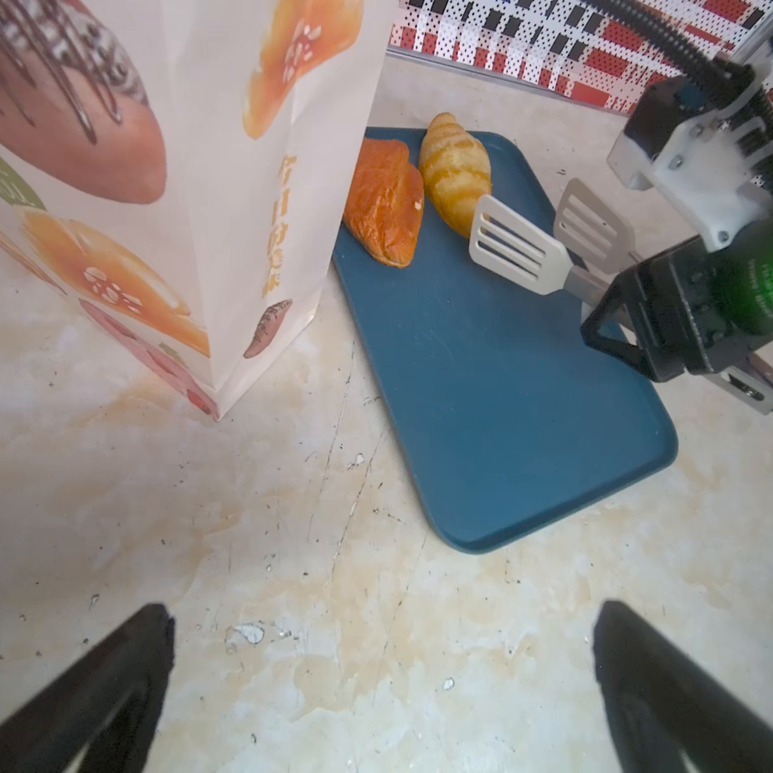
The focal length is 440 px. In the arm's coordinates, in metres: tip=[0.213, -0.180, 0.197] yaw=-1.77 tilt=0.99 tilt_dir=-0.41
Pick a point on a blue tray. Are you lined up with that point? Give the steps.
Blue tray: at (530, 425)
Going straight down, the gripper lands at: (278, 632)
Error right in the image ≈ 0.190 m
Error up in the image ≈ 0.140 m
Image right, in the arm's axes = (cos(yaw), sin(yaw)) = (cos(-1.77), sin(-1.77)) = (-0.198, -0.980)
Image up, in the arm's axes = (-sin(yaw), cos(yaw)) = (0.980, -0.198)
Move = error right × image right + error up × image up = 0.190 × (-0.198, -0.980) + 0.140 × (0.980, -0.198) = (0.100, -0.214) m
Target = tip + move = (0.213, -0.180) + (0.100, -0.214) = (0.313, -0.394) m
Distance to move = √(0.100² + (-0.214)²) = 0.236 m
Lined up (within 0.02 m)? 0.236 ≥ 0.02, so no
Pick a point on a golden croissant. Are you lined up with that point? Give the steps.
Golden croissant: at (453, 154)
Going straight down, the gripper lands at: (278, 632)
Error right in the image ≈ 0.113 m
Error up in the image ≈ 0.361 m
Image right, in the arm's axes = (cos(yaw), sin(yaw)) = (cos(-1.77), sin(-1.77)) = (-0.198, -0.980)
Image up, in the arm's axes = (-sin(yaw), cos(yaw)) = (0.980, -0.198)
Move = error right × image right + error up × image up = 0.113 × (-0.198, -0.980) + 0.361 × (0.980, -0.198) = (0.331, -0.182) m
Target = tip + move = (0.213, -0.180) + (0.331, -0.182) = (0.544, -0.362) m
Distance to move = √(0.331² + (-0.182)²) = 0.378 m
Lined up (within 0.02 m)? 0.378 ≥ 0.02, so no
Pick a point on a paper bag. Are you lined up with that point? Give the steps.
Paper bag: at (139, 138)
Going straight down, the gripper lands at: (278, 632)
Error right in the image ≈ -0.069 m
Error up in the image ≈ 0.102 m
Image right, in the arm's axes = (cos(yaw), sin(yaw)) = (cos(-1.77), sin(-1.77)) = (-0.198, -0.980)
Image up, in the arm's axes = (-sin(yaw), cos(yaw)) = (0.980, -0.198)
Move = error right × image right + error up × image up = -0.069 × (-0.198, -0.980) + 0.102 × (0.980, -0.198) = (0.114, 0.047) m
Target = tip + move = (0.213, -0.180) + (0.114, 0.047) = (0.327, -0.133) m
Distance to move = √(0.114² + 0.047²) = 0.123 m
Lined up (within 0.02 m)? 0.123 ≥ 0.02, so no
